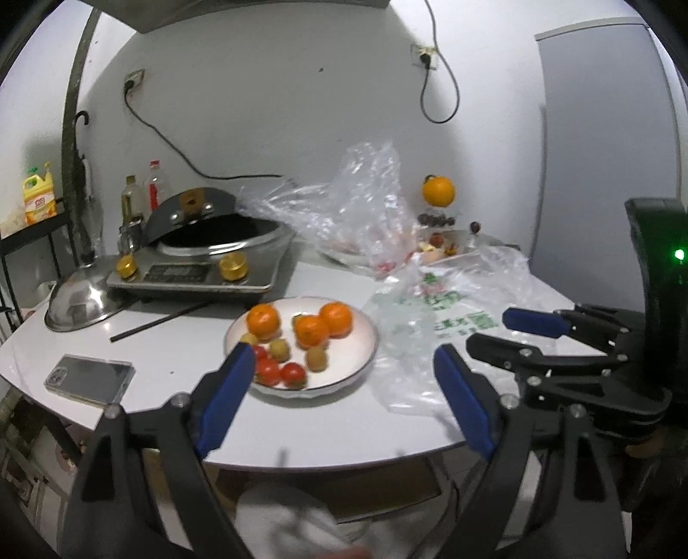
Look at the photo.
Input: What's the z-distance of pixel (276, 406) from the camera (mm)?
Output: 232 mm
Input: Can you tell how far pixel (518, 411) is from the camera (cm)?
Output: 6.2 cm
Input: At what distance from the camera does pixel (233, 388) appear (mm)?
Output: 88 mm
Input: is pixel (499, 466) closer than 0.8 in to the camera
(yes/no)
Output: no
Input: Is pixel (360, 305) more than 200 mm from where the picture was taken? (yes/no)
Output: yes
